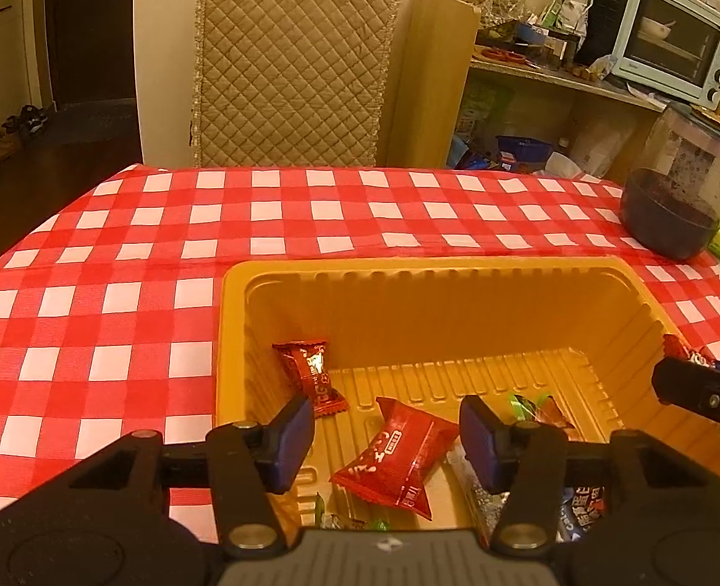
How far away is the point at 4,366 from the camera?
0.799ft

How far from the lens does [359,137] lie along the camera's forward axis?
1037mm

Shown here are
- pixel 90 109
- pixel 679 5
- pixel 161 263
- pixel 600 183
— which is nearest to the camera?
pixel 161 263

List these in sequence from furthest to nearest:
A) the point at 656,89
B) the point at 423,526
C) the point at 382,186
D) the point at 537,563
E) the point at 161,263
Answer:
the point at 656,89
the point at 382,186
the point at 161,263
the point at 423,526
the point at 537,563

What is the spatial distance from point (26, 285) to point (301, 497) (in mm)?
273

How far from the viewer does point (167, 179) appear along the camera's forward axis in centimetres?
42.6

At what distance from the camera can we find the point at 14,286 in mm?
295

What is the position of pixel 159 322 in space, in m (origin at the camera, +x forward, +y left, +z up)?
(0.293, 0.137, -0.020)

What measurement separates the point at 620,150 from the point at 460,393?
3.747 ft

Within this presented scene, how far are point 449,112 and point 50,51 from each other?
108.52 inches

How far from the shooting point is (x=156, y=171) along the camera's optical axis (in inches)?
17.38

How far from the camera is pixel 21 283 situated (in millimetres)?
299

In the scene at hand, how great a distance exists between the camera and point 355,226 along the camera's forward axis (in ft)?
1.32

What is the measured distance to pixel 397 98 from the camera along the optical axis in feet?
3.88

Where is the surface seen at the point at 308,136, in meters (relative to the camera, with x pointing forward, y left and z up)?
(1.013, 0.121, 0.358)

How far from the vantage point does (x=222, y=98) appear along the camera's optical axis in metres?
0.91

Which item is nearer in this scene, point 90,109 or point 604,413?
point 604,413

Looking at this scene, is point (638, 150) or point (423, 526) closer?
point (423, 526)

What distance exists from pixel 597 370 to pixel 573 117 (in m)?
1.21

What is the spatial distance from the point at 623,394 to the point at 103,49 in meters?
3.07

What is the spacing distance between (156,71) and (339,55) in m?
0.53

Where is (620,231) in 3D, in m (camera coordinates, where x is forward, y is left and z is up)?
(0.467, -0.299, 0.072)

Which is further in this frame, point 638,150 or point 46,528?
point 638,150
